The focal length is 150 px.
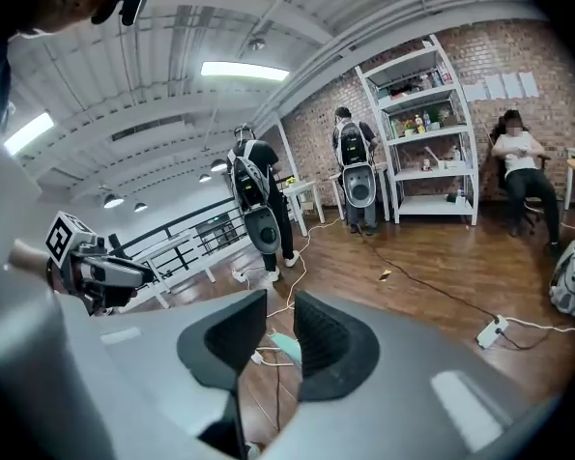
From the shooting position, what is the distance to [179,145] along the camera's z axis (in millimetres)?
2840

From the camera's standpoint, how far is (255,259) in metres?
2.070

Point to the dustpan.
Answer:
[282,344]

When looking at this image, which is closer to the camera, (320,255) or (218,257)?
(320,255)

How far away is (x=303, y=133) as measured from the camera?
2.575 meters

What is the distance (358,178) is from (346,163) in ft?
0.659

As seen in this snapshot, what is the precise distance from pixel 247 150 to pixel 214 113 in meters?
1.820

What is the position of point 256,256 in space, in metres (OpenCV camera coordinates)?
(-0.461, 0.400, 2.149)

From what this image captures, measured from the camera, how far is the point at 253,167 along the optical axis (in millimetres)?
1129

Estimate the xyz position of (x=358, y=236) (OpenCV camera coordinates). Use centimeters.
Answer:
(86.0, 8.3, 169.2)

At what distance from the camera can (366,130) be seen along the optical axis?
1.321 meters

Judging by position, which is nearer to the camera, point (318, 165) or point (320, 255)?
point (320, 255)

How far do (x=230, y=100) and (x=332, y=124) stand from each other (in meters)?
1.888

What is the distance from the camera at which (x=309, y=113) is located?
224.2 centimetres

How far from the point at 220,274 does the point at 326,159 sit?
104.40 inches

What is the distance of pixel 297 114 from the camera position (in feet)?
7.971

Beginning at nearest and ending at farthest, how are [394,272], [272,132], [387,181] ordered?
1. [394,272]
2. [387,181]
3. [272,132]

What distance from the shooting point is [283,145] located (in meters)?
3.095
